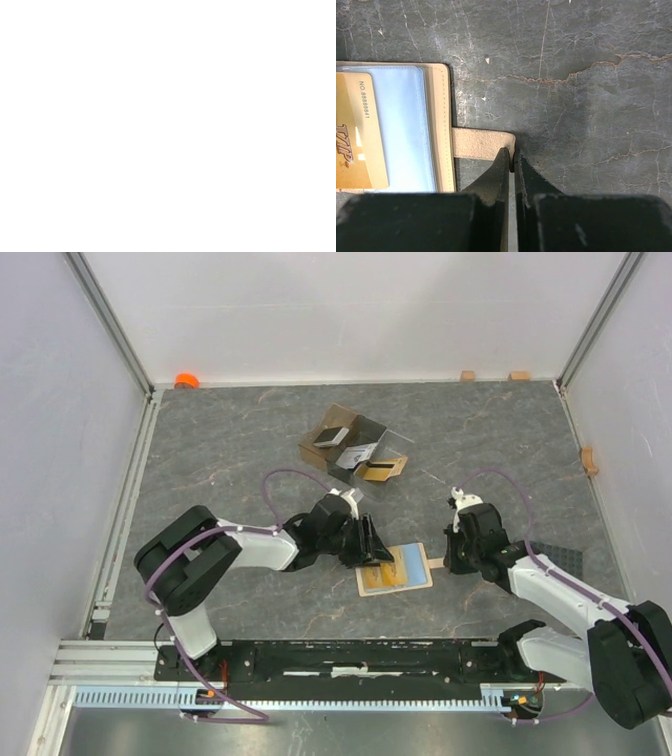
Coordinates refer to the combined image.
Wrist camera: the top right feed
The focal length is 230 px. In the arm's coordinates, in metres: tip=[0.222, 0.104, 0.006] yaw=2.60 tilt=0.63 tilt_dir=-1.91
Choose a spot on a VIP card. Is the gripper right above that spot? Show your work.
VIP card: pixel (341, 132)
Spot straight below the gripper: (513, 150)
Error right in the image ≈ -0.117 m
Error up in the image ≈ 0.011 m
Image right, in the arm's axes = (cos(yaw), sin(yaw)) = (cos(2.60), sin(2.60)) = (-0.857, 0.516)
Image up, in the arm's axes = (-sin(yaw), cos(yaw)) = (-0.516, -0.857)
Move = error right × image right + error up × image up = -0.117 × (-0.857, 0.516) + 0.011 × (-0.516, -0.857) = (0.095, -0.070) m
Target = tip + move = (0.222, 0.104) + (0.095, -0.070) = (0.317, 0.034) m
Distance to move = √(0.095² + (-0.070)²) = 0.118 m
Lined up (within 0.02 m)? 0.118 ≥ 0.02, so no
